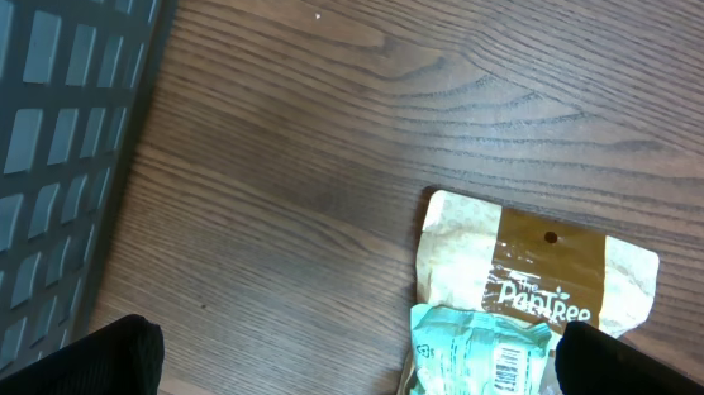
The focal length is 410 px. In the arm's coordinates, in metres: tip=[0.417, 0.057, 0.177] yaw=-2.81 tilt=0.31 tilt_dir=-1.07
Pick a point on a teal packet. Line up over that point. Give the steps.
Teal packet: at (480, 356)
Where the gripper would land: (366, 204)
Gap right in the picture ≈ 0.069 m
Gap up in the picture ≈ -0.080 m
Picture right, in the arm's axes = (cos(yaw), sin(yaw)) = (cos(-2.81), sin(-2.81)) = (-0.946, -0.326)
Picture up, in the arm's axes = (-sin(yaw), cos(yaw)) = (0.326, -0.946)
Move = gap right × picture right + gap up × picture up = 0.069 × (-0.946, -0.326) + (-0.080) × (0.326, -0.946) = (-0.091, 0.053) m
New position = tip + move = (0.417, 0.057) + (-0.091, 0.053) = (0.326, 0.110) m
Distance to move = √((-0.091)² + 0.053²) = 0.105 m
Lined up to begin with (within 0.02 m)? 0.105 ≥ 0.02, so no
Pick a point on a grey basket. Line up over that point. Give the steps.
Grey basket: at (52, 24)
Where the gripper would land: (366, 204)
Gap right in the picture ≈ -0.113 m
Gap up in the picture ≈ 0.084 m
Picture right, in the arm's axes = (cos(yaw), sin(yaw)) = (cos(-2.81), sin(-2.81)) = (-0.946, -0.326)
Picture up, in the arm's axes = (-sin(yaw), cos(yaw)) = (0.326, -0.946)
Move = gap right × picture right + gap up × picture up = -0.113 × (-0.946, -0.326) + 0.084 × (0.326, -0.946) = (0.134, -0.043) m
New position = tip + move = (0.417, 0.057) + (0.134, -0.043) = (0.551, 0.014) m
Distance to move = √(0.134² + (-0.043)²) = 0.141 m
Lined up to begin with (within 0.02 m)? 0.141 ≥ 0.02, so no
